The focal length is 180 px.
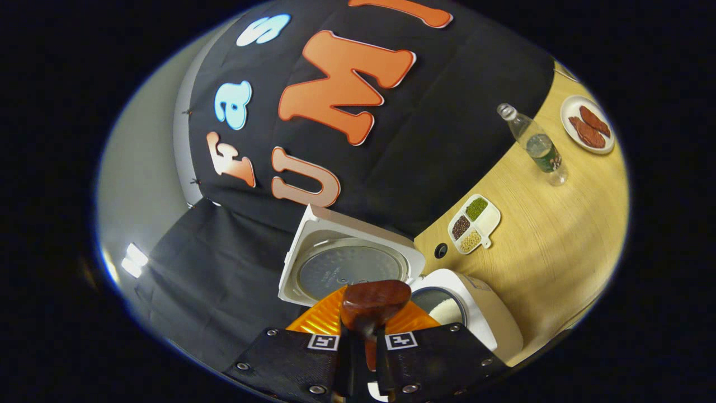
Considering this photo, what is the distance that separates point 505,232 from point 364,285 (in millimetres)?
419

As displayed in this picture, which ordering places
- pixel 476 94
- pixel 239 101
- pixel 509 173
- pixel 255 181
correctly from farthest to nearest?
pixel 255 181, pixel 239 101, pixel 509 173, pixel 476 94

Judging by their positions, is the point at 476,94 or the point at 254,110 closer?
the point at 476,94

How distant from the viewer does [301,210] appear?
730mm

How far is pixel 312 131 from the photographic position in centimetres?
49.2

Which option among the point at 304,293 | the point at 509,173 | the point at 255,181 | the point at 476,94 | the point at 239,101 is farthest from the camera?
the point at 255,181

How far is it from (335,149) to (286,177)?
0.803ft

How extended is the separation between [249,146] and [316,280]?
602 millimetres

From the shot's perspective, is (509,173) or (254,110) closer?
(509,173)

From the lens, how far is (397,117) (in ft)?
1.42

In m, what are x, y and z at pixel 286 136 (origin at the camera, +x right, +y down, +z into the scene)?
(-0.240, -0.252, 0.510)

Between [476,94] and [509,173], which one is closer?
[476,94]

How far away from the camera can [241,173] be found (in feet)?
2.09

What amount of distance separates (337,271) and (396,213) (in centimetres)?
44.6

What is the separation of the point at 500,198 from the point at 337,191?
542 mm

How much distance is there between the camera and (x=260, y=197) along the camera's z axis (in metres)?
0.71

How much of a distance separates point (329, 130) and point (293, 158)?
179mm

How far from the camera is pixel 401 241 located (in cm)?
25.4

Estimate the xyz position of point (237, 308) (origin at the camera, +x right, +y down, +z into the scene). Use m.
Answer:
(-0.729, 0.697, 0.705)

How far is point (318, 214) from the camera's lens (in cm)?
20.5

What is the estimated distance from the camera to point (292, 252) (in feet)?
0.74

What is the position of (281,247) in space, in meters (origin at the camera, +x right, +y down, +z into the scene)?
(-0.352, 0.217, 0.733)

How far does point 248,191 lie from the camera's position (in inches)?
27.48
